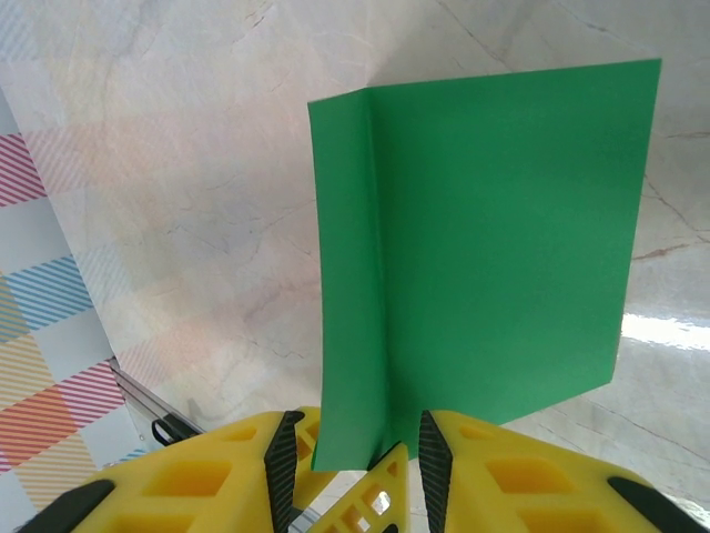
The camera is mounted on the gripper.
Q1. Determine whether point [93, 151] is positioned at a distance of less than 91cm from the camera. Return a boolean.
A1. True

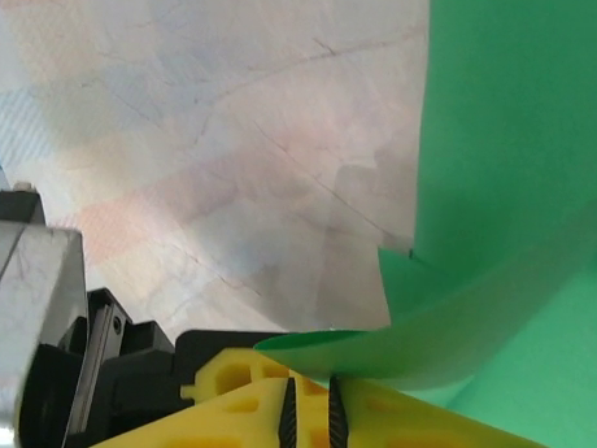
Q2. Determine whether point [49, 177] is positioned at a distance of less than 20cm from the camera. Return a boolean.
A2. False

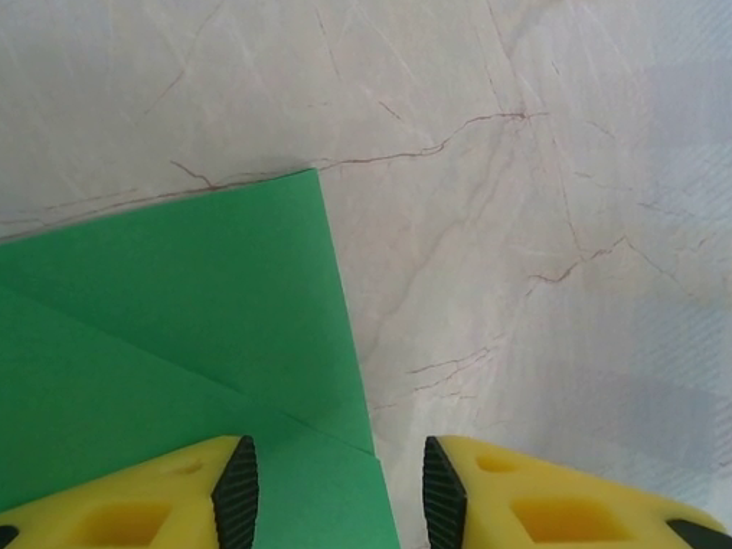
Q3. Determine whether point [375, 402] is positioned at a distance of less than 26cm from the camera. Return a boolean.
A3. True

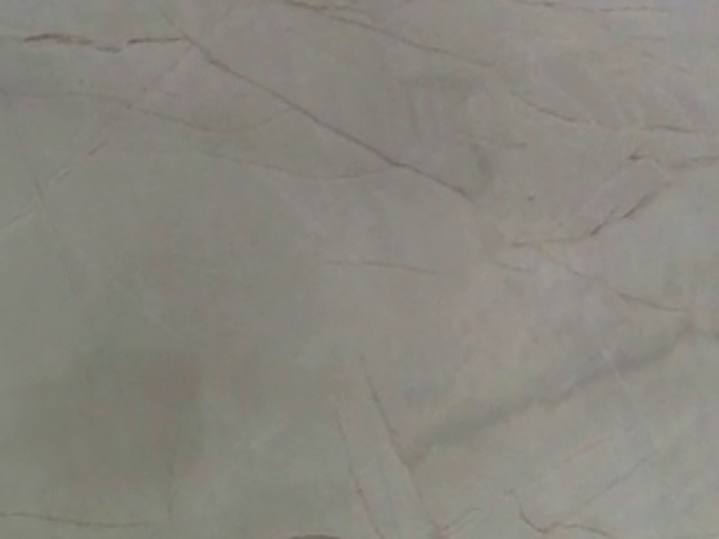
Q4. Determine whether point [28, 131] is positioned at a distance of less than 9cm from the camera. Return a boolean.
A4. False

